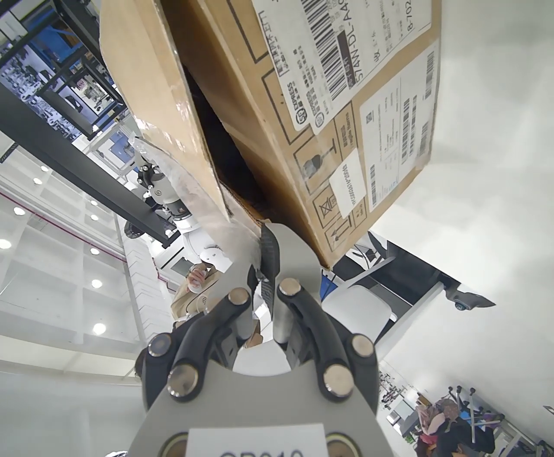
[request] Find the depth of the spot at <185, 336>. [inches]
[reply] 2.9 in
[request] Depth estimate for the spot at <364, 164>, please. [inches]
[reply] 6.1 in
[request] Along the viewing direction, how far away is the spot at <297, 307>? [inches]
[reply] 3.0 in
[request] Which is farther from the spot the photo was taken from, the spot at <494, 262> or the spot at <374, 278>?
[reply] The spot at <374, 278>
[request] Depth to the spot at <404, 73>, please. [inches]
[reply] 5.2 in
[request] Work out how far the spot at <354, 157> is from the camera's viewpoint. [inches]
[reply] 5.6 in
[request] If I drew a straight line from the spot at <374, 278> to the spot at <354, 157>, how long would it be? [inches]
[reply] 37.7 in
